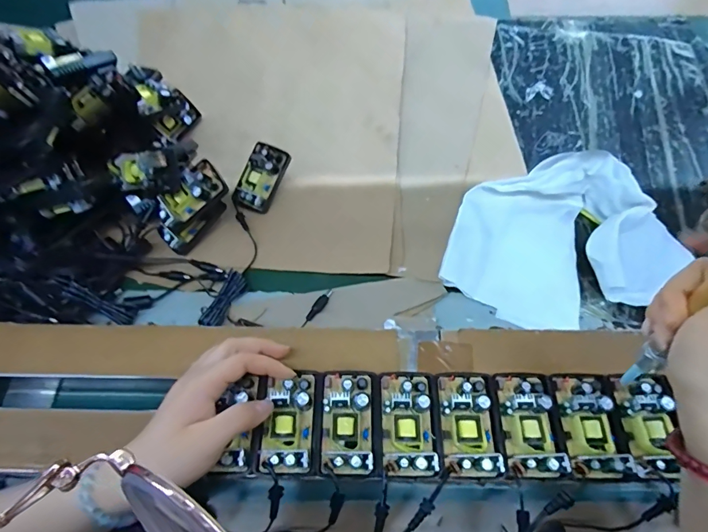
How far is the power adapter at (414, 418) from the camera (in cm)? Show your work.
Edge pixels: (407, 374), (412, 477)
Physical size ≈ 8.4 cm
Size in pixels = √((412 - 407)² + (477 - 374)²) = 103 px
Focal length ≈ 410 px
Distance = focal length · physical size / size in pixels = 410 · 8.4 / 103 = 33.4 cm
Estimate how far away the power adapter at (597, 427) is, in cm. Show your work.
Edge pixels: (578, 375), (607, 479)
Physical size ≈ 8.7 cm
Size in pixels = √((607 - 578)² + (479 - 375)²) = 108 px
Distance = focal length · physical size / size in pixels = 410 · 8.7 / 108 = 33.0 cm
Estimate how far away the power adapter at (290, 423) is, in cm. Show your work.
Edge pixels: (289, 379), (284, 474)
Physical size ≈ 7.7 cm
Size in pixels = √((289 - 284)² + (474 - 379)²) = 95 px
Distance = focal length · physical size / size in pixels = 410 · 7.7 / 95 = 33.2 cm
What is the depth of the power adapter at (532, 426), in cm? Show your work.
Edge pixels: (517, 375), (543, 478)
Physical size ≈ 8.6 cm
Size in pixels = √((543 - 517)² + (478 - 375)²) = 106 px
Distance = focal length · physical size / size in pixels = 410 · 8.6 / 106 = 33.3 cm
